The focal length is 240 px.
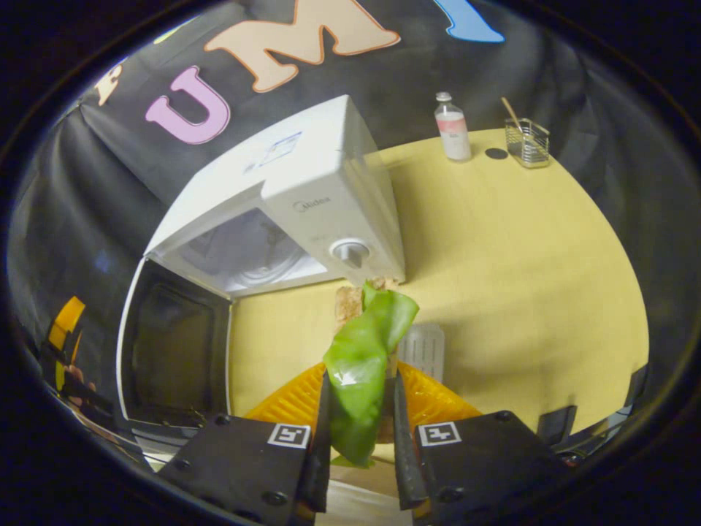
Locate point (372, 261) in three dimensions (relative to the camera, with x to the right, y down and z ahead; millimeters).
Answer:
(28, -3, 300)

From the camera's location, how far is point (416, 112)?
460 millimetres

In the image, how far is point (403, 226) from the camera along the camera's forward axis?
42.5 centimetres

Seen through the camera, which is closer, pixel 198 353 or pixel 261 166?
pixel 261 166

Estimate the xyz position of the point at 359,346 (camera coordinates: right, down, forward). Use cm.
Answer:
(0.4, 4.7, 10.9)

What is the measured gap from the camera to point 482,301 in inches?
11.49

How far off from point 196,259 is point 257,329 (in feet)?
0.688

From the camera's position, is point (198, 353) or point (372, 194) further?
point (198, 353)

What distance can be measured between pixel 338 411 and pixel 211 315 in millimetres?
442

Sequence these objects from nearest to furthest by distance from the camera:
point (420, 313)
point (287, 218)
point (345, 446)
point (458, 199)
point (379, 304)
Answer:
point (345, 446) → point (379, 304) → point (287, 218) → point (420, 313) → point (458, 199)

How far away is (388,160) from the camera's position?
56.2cm

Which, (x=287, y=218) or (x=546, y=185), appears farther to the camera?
(x=546, y=185)

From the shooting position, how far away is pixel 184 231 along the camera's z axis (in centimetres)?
27.7

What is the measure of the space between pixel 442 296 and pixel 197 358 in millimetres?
464

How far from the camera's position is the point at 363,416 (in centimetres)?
8.7

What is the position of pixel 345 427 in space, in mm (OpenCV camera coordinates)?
(-4, 87, 84)

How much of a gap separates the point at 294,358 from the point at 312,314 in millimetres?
94

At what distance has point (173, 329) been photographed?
1.068ft

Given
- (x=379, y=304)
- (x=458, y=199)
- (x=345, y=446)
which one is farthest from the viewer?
(x=458, y=199)

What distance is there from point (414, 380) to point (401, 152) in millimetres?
625

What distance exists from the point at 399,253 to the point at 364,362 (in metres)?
0.251

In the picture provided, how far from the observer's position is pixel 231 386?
37.4cm

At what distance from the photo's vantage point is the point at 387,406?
0.097 meters
